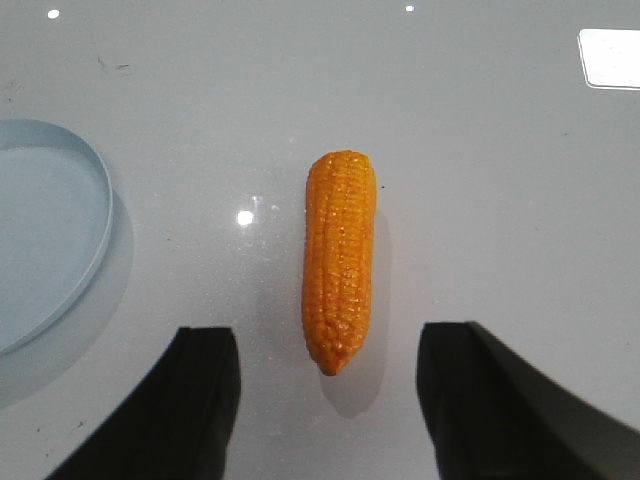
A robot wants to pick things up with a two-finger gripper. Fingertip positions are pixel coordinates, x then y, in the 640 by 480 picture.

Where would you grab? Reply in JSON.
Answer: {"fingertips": [[289, 265], [391, 266]]}

